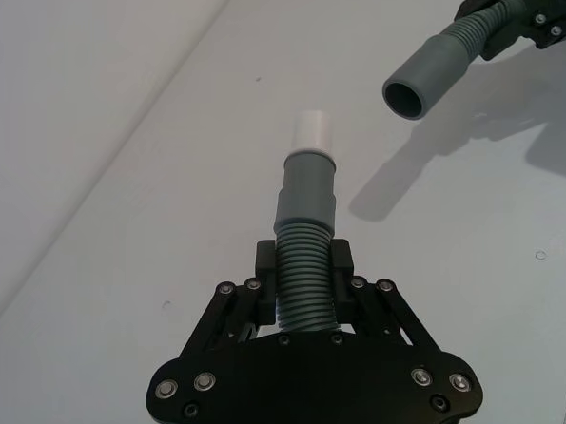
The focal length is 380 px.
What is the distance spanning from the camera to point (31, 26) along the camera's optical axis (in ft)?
1.12

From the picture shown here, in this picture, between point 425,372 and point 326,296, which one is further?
point 326,296

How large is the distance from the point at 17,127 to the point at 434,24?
38.9 centimetres

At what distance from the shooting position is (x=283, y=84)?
351 mm

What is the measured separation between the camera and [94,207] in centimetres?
38.3

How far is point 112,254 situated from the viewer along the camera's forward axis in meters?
0.34

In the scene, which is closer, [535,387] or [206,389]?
[206,389]

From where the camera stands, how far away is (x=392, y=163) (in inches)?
10.11

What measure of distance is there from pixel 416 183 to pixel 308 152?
98 millimetres

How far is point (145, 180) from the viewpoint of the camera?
1.213ft

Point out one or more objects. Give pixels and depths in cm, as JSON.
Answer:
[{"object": "hollow cuff", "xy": [422, 73], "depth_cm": 17.8}]

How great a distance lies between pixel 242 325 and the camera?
0.13 m

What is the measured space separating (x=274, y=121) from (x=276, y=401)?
0.891ft

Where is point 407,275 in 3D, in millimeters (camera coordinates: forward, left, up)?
(216, -73, -37)

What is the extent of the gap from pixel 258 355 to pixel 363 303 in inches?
1.93

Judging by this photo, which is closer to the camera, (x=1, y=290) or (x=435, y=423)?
(x=435, y=423)

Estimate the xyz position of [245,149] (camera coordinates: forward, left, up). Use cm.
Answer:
(33.1, 3.3, 5.5)

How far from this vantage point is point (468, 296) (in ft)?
0.64
